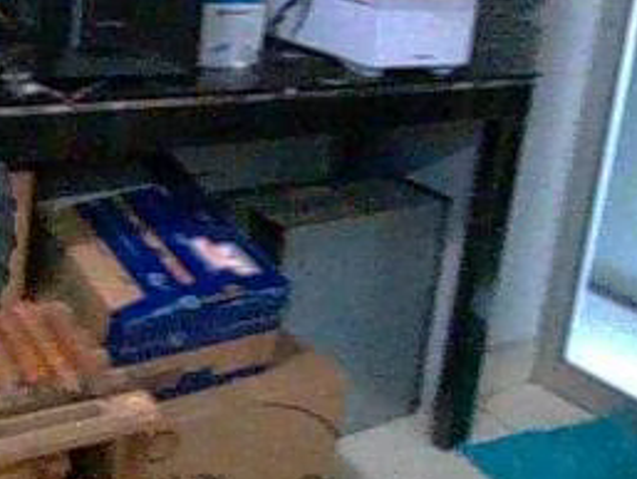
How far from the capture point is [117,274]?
3.782 ft

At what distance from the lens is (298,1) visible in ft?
4.60

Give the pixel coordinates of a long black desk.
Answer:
(102,117)

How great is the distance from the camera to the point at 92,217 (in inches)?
48.04

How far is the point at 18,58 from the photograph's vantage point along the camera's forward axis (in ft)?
3.64

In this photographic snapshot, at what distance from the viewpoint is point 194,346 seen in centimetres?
120.4

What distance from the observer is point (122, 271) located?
116.0 centimetres

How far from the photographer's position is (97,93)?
1065mm

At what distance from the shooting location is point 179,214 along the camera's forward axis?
127.4cm
